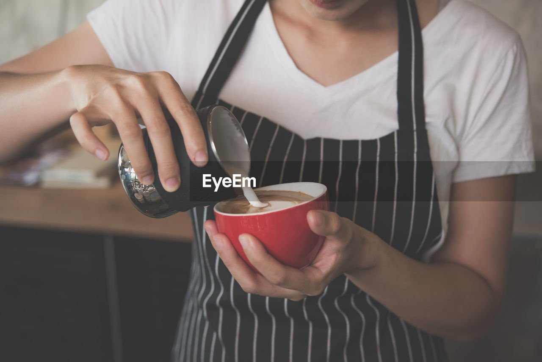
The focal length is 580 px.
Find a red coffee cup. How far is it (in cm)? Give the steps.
Position in the image: (280, 226)
Endpoints: (218, 231), (329, 208)
Size in the image = sqrt((329 - 218)^2 + (231 - 208)^2) = 113 px
Physical size: about 9.8 cm
Distance = focal length * physical size / size in the image = 580 * 9.8 / 113 = 50.3 cm
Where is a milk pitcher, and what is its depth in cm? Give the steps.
Position in the image: (191, 174)
Endpoints: (132, 203), (244, 134)
Size in the image = sqrt((244 - 132)^2 + (203 - 134)^2) = 132 px
Physical size: about 11.5 cm
Distance = focal length * physical size / size in the image = 580 * 11.5 / 132 = 50.5 cm
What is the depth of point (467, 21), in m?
0.685
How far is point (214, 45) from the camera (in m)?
0.692
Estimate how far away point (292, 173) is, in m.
0.668
